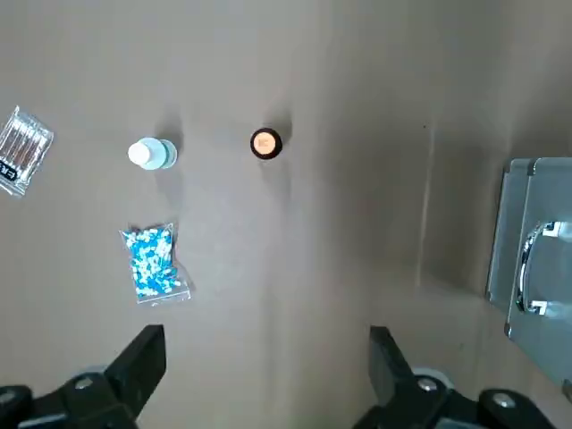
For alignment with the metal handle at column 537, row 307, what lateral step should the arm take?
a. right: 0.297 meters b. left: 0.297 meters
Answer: a.
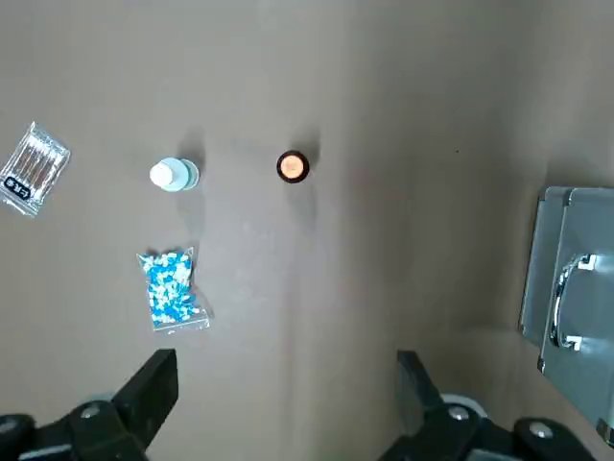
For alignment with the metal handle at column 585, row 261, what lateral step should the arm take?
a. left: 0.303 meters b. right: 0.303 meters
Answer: b.
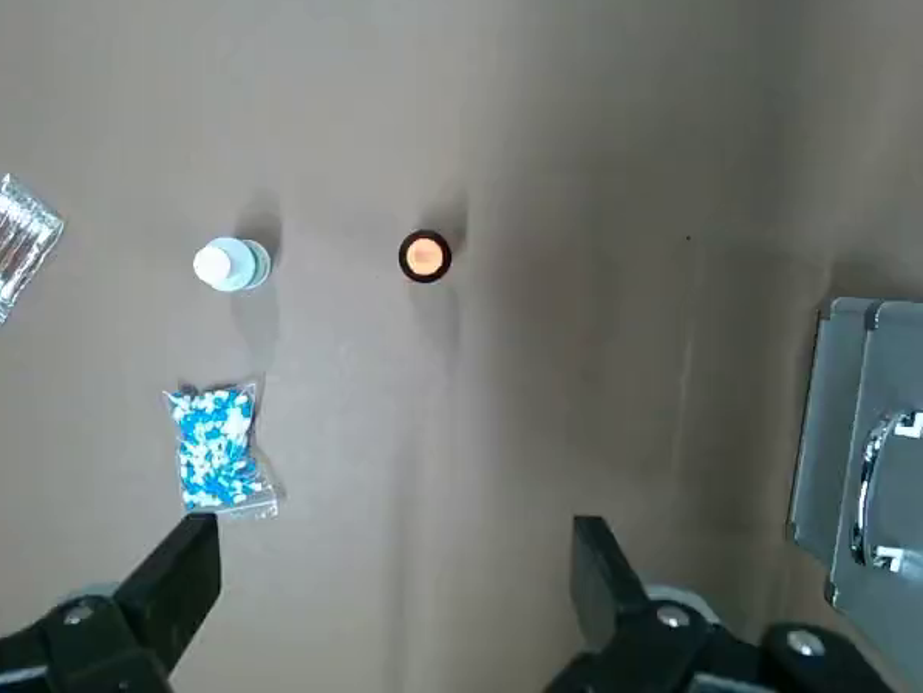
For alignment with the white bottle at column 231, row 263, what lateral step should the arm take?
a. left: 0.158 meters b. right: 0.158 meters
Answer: a.
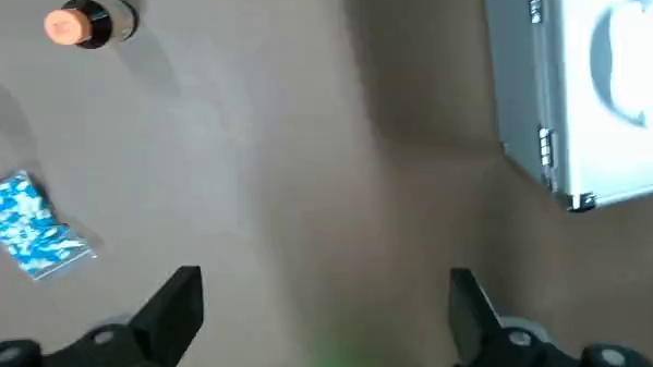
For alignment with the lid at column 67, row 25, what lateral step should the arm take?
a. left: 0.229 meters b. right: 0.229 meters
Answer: a.
